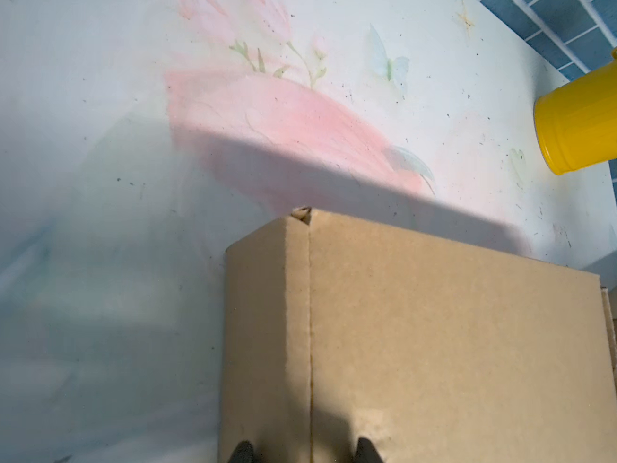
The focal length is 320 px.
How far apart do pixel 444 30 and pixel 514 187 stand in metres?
0.151

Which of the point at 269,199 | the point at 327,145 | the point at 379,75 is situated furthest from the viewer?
the point at 379,75

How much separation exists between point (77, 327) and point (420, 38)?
289 mm

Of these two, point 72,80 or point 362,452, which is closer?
point 362,452

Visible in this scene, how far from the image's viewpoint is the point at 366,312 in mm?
108

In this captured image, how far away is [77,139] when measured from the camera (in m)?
0.113

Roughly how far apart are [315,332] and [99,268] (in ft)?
0.251

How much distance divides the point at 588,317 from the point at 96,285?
0.298m

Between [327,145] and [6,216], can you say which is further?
[327,145]

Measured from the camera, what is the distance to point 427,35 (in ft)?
0.908

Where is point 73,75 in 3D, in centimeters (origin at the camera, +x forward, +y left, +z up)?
(11.7, 8.3, 5.1)

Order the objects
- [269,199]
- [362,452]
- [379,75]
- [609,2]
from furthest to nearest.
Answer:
[609,2], [379,75], [269,199], [362,452]

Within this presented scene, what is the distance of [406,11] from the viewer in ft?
0.865

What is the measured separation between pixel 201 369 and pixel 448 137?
0.244 m

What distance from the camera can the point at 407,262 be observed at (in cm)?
12.6

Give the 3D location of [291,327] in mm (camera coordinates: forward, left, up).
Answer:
(91, 5, -27)

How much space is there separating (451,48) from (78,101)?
0.293m

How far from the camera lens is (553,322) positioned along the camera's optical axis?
191 mm

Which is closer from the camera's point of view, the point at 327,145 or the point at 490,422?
the point at 490,422

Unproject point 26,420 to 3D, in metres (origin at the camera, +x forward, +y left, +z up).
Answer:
(0.086, 0.083, -0.052)

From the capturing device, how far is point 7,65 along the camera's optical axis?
0.349 ft

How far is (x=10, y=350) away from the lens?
0.290ft

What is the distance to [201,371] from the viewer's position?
11.7 cm
